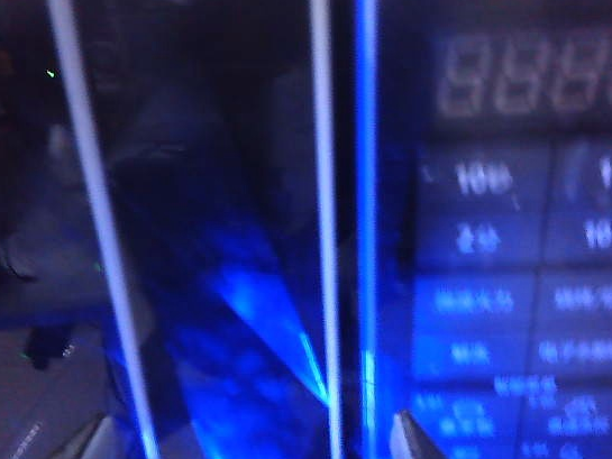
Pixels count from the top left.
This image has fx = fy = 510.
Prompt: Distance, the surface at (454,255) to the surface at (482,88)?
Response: 38 mm

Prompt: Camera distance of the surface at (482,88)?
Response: 104 mm

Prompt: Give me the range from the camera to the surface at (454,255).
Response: 119 mm

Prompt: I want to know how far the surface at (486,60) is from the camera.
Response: 102 mm

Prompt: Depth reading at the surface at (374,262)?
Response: 121 mm

